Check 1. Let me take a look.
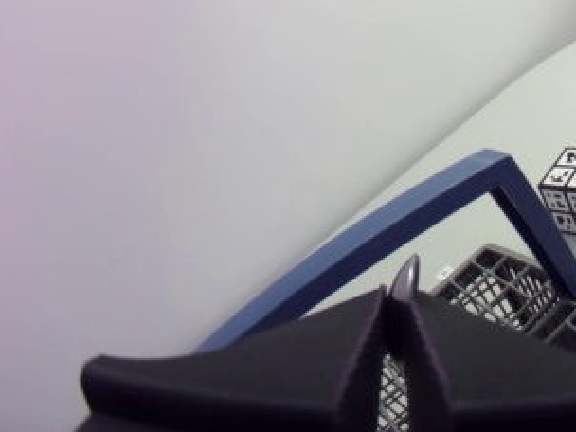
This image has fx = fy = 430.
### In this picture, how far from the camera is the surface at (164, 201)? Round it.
62 centimetres, roughly.

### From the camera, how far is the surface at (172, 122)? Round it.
Depth: 60 centimetres.

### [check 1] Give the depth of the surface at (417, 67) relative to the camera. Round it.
Roughly 66 centimetres from the viewpoint.

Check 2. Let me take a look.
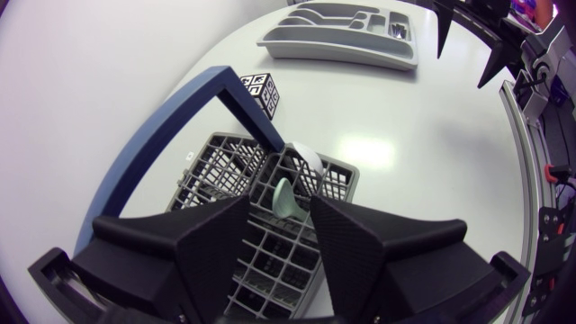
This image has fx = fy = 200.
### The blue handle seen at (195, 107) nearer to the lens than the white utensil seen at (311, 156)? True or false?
True

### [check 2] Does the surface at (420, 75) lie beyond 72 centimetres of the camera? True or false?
False

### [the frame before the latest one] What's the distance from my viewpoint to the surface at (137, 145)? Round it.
Maybe 60 centimetres.

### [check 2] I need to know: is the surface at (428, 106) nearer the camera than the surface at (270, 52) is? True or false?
True

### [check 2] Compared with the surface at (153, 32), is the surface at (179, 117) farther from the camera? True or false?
False

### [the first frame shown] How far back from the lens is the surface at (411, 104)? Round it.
Its depth is about 67 centimetres.

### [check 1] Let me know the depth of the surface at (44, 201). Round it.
Looks like 58 centimetres.

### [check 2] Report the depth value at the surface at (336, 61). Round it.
Roughly 40 centimetres.

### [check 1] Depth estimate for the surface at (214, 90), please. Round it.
About 60 centimetres from the camera.

